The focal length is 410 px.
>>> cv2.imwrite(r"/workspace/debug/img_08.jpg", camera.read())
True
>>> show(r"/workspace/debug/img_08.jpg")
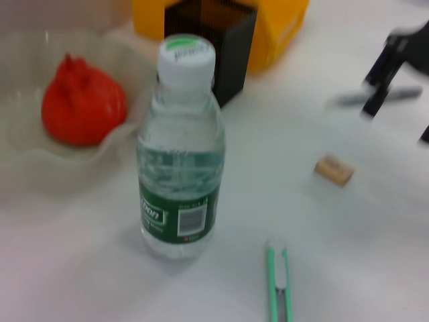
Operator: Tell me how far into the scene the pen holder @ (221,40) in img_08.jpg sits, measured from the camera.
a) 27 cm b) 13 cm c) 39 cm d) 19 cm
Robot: c
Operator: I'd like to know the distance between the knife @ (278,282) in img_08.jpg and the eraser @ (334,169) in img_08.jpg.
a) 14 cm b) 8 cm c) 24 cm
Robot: a
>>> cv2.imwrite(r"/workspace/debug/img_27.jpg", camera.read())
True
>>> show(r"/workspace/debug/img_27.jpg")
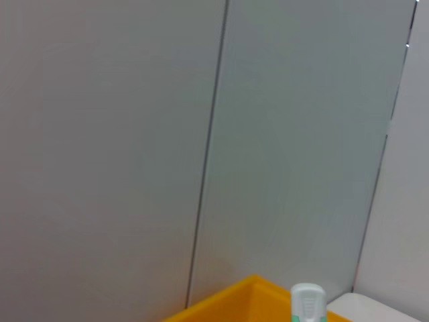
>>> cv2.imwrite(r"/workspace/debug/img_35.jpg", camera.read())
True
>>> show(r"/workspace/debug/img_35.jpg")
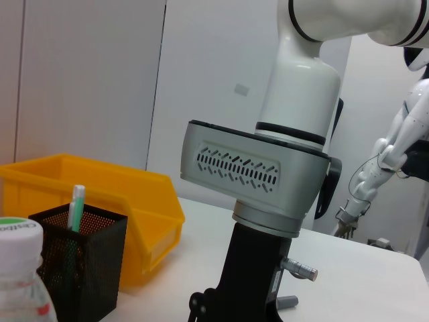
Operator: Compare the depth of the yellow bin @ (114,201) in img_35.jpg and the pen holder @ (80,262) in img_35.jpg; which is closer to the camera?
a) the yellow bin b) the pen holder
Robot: b
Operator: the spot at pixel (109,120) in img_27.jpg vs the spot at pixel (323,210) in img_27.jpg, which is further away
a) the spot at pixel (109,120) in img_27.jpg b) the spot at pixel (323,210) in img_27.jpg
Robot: b
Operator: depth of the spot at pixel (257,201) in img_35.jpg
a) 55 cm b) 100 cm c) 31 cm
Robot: c
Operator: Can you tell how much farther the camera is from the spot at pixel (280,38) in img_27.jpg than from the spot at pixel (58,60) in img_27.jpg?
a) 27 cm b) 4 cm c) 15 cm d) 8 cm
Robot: c
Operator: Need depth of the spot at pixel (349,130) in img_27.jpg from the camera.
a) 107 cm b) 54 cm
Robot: b
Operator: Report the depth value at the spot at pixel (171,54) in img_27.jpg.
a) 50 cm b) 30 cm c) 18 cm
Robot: b
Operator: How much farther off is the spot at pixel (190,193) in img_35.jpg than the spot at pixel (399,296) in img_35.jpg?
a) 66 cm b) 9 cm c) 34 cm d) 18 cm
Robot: c
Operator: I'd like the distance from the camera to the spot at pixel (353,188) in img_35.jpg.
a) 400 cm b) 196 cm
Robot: b
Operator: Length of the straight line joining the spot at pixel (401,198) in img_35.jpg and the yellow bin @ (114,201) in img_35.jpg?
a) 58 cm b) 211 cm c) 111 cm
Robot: b
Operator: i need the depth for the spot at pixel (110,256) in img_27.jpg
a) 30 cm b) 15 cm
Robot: a
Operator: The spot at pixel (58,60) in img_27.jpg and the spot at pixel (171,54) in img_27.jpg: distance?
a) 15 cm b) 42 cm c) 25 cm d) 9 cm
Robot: d
